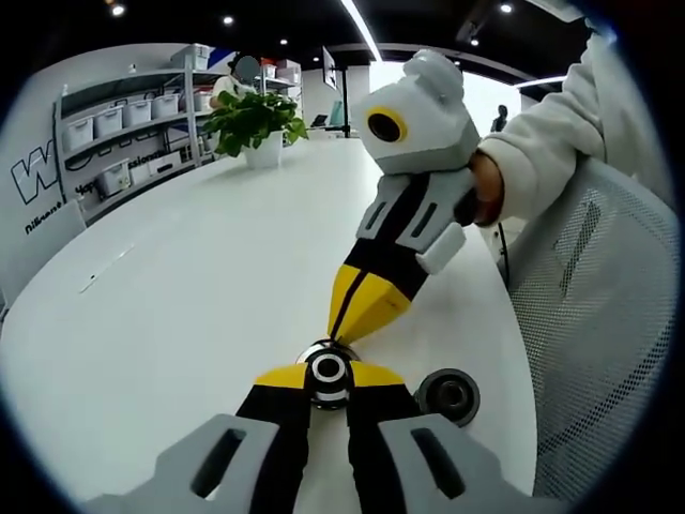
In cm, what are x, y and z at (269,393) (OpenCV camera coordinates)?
(-2.8, 5.3, 7.6)

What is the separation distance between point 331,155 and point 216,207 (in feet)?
2.009

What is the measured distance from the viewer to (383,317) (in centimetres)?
13.1

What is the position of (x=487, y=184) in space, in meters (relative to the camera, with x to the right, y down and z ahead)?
(0.113, -0.059, 0.139)

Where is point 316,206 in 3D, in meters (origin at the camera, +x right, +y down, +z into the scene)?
(-0.043, -0.099, 0.394)

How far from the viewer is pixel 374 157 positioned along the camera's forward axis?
158mm

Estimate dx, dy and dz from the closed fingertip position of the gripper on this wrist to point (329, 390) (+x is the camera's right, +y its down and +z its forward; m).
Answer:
(-0.010, 0.016, 0.001)

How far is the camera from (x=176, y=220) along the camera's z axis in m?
0.395

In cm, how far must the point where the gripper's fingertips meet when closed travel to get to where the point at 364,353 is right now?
4.4

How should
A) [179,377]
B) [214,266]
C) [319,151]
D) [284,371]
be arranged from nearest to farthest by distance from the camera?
[284,371]
[179,377]
[214,266]
[319,151]

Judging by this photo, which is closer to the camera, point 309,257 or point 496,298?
point 496,298

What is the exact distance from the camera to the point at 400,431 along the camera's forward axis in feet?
0.172

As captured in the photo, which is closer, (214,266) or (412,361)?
(412,361)

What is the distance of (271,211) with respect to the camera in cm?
38.1

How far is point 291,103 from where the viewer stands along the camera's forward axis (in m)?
0.630

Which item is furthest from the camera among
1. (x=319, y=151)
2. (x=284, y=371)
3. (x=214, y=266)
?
(x=319, y=151)

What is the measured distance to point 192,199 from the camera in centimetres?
50.5

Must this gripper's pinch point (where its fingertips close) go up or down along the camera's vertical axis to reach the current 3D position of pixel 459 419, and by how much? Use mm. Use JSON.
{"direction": "down", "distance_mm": 33}

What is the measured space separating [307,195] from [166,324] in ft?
1.165

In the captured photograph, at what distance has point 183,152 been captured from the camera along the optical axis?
76.68 inches

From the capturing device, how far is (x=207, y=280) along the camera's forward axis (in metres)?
0.229

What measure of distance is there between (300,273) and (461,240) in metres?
0.165

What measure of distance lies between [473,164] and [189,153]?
2.910 meters

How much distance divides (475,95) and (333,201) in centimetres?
589.5

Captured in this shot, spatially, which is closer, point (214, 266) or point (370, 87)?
point (214, 266)

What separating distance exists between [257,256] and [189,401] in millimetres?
185

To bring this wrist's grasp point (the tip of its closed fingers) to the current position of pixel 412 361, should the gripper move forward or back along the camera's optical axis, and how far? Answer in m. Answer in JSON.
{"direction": "forward", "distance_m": 0.032}
